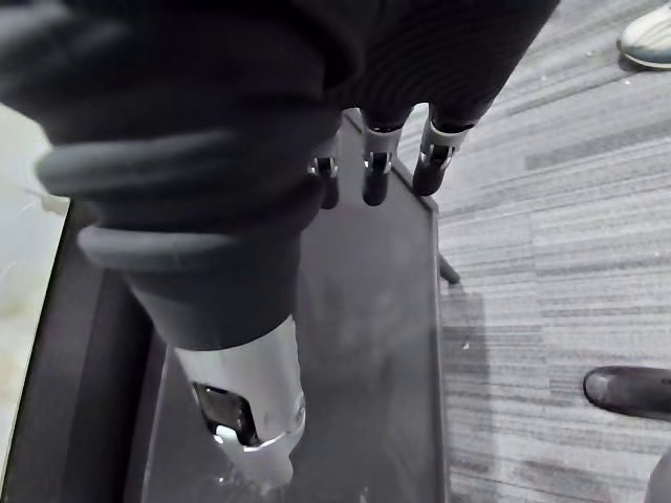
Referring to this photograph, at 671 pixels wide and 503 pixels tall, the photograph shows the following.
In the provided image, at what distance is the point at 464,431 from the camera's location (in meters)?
0.593

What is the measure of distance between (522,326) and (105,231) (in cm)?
66.3

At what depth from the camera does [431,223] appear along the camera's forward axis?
430 mm

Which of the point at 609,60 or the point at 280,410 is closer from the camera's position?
the point at 280,410

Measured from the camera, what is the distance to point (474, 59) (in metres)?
0.068

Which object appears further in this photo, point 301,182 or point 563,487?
point 563,487

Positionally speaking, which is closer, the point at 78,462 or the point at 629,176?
the point at 78,462

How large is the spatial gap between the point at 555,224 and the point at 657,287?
0.572 ft

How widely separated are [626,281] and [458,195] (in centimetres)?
33.1

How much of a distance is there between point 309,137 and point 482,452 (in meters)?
0.685

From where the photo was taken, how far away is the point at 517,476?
530mm

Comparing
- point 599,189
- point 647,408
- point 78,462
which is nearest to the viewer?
point 78,462

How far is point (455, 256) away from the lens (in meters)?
0.682

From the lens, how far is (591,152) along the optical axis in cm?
58.0

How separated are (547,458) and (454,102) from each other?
643 mm

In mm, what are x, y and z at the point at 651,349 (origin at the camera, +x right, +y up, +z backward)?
(478, -127, -465)

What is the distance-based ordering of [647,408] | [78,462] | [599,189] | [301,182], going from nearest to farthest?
[301,182]
[78,462]
[647,408]
[599,189]

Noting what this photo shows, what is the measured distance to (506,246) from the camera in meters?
0.624

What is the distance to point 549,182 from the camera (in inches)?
23.94

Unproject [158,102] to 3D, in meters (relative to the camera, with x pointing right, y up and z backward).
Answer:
(-0.023, 0.022, -0.042)

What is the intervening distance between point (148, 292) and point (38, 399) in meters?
0.070

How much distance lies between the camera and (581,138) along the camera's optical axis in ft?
1.954

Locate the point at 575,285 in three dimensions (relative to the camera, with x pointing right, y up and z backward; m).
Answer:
(0.420, -0.037, -0.543)
